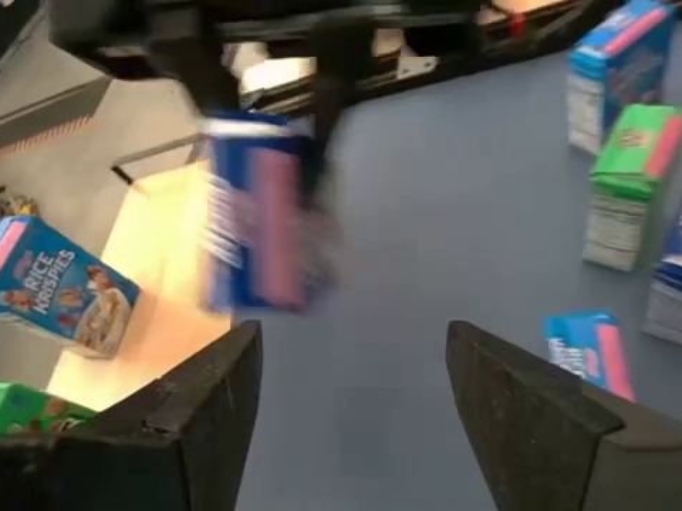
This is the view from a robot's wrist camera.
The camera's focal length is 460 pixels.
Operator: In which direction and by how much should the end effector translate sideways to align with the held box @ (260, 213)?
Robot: Left: 1.2 inches
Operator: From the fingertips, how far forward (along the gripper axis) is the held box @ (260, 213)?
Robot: 3.2 inches
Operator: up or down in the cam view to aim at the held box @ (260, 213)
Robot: Up
